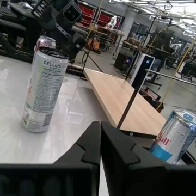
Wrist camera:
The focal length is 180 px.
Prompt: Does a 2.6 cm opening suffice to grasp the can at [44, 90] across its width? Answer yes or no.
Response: No.

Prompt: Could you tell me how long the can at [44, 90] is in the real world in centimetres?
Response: 17.3

